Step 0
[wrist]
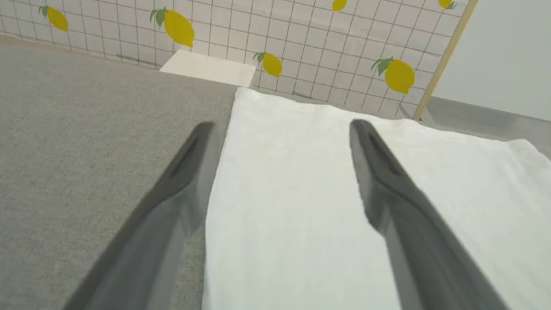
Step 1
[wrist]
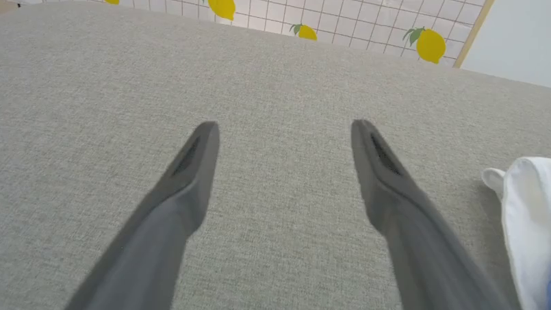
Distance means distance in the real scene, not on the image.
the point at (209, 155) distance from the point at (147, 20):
0.382 m.
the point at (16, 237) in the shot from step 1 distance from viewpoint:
0.188 m.
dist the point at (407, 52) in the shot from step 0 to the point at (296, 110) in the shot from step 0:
0.593 m.
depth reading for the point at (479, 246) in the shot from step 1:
0.222 m.
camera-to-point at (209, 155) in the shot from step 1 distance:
0.106 m.
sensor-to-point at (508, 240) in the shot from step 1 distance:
0.202 m.
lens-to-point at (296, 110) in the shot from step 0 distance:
0.373 m.
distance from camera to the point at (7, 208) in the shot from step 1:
0.199 m.
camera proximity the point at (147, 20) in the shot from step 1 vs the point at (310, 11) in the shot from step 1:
The point at (147, 20) in the shot from step 1.
